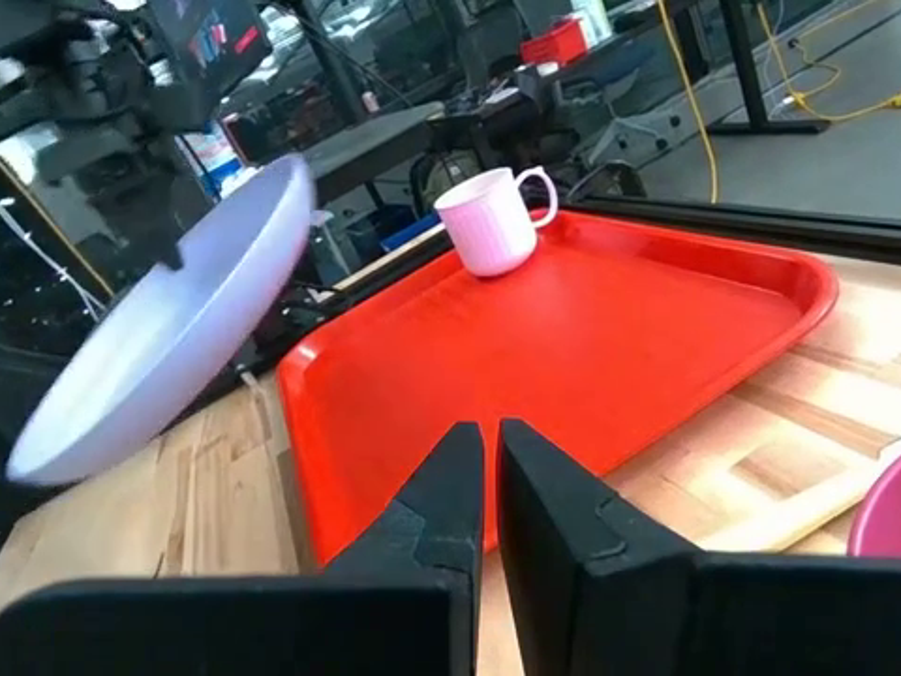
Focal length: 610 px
If this photo were placed immediately to the left of another photo, would the tray at pixel column 595, row 344 be closer to the join than to this photo's outer edge?
Answer: Yes
Where would you grab the tray at pixel column 595, row 344, its left or right side, to pull it out toward the nearest side edge of the image?
Answer: Right
